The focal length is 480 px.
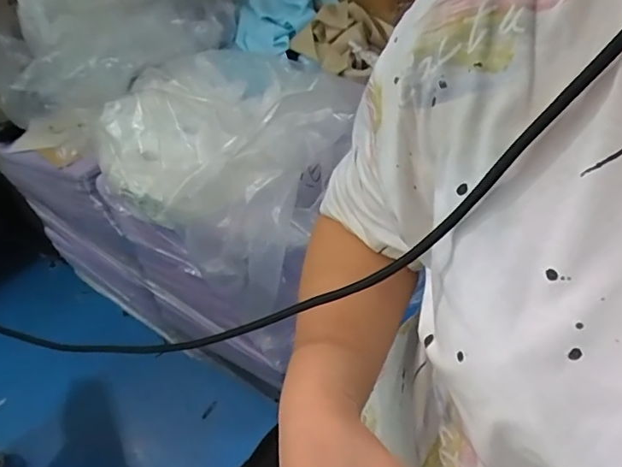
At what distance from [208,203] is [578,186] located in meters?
0.515

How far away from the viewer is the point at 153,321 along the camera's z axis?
1.120 m

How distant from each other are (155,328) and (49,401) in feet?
0.890

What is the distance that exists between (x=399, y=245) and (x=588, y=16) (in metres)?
0.182

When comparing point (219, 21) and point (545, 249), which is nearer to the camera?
point (545, 249)

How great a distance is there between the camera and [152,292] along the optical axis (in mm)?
986

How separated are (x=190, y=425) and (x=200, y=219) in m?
0.576

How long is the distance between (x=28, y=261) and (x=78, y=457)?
559mm

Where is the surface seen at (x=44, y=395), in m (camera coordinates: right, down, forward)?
(-0.600, 0.364, 1.072)

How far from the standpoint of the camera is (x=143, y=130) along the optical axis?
0.672m

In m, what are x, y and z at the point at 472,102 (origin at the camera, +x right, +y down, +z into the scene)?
(0.075, -0.061, 0.223)

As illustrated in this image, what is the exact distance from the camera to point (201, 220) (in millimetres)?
655

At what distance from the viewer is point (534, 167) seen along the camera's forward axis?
21.1 cm

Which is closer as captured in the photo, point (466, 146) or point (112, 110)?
point (466, 146)

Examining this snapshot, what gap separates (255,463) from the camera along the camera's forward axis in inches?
19.54

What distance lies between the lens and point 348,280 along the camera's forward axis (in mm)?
349

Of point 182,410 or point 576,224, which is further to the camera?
point 182,410

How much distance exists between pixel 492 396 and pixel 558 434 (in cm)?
2.9

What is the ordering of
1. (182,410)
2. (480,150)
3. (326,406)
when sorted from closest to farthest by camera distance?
(480,150)
(326,406)
(182,410)

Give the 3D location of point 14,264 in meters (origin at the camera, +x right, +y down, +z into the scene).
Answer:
(-0.794, 0.083, 1.267)

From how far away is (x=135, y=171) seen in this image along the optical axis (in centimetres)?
69.9

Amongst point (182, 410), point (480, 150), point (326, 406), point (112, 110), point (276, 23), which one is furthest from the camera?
point (182, 410)

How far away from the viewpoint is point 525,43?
0.203 meters
